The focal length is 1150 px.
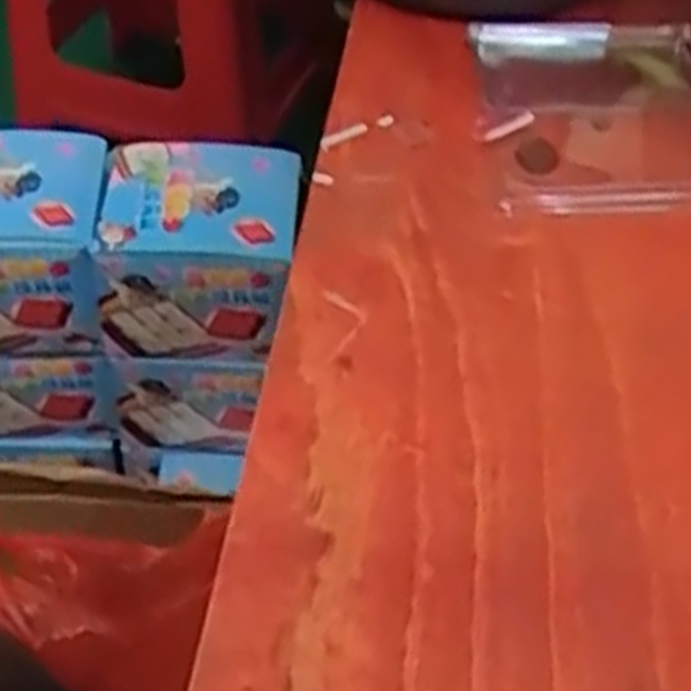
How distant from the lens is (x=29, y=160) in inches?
40.11

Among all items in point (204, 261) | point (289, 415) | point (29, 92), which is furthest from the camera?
point (29, 92)

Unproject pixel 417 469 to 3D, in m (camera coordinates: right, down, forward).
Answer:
(0.030, 0.051, 0.474)

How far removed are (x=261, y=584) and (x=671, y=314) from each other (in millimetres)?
243

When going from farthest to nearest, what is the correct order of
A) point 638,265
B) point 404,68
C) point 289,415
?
point 404,68, point 638,265, point 289,415

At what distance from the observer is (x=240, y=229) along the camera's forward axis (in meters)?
0.964

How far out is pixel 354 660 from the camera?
414 millimetres

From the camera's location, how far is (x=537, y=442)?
0.485 meters

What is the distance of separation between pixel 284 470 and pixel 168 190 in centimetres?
57.8

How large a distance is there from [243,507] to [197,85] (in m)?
1.021

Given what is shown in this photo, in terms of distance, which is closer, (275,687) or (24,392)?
(275,687)

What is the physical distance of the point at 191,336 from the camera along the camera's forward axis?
1.011 m

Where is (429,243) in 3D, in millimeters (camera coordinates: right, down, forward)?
(41, -50, 559)

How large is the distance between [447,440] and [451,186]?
6.37 inches

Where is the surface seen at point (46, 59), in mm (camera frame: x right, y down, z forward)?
(-384, -369, 1490)

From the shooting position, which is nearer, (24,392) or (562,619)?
(562,619)

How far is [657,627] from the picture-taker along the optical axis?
421mm

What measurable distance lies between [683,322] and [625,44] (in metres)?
0.207

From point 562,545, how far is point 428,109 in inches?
11.25

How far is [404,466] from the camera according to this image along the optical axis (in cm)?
47.6

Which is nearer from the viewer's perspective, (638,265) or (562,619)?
(562,619)

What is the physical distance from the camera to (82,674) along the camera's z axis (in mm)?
612

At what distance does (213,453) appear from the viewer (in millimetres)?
1114
